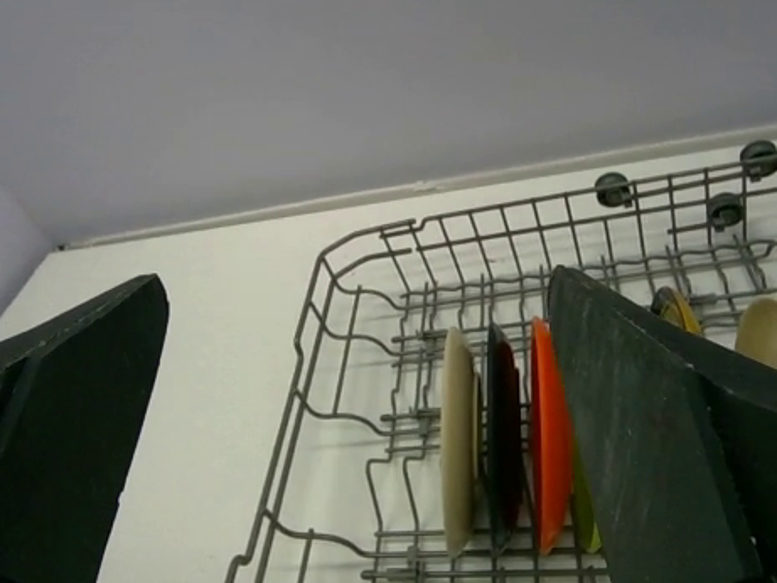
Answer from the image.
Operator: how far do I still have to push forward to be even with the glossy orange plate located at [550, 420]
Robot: About 2.4 inches
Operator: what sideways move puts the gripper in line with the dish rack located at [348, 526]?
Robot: Left: 0.7 inches
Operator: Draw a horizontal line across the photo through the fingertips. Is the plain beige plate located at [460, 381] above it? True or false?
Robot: False
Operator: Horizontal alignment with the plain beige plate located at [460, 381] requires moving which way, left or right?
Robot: Right
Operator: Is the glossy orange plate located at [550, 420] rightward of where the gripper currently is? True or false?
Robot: True
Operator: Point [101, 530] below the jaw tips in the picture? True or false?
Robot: True
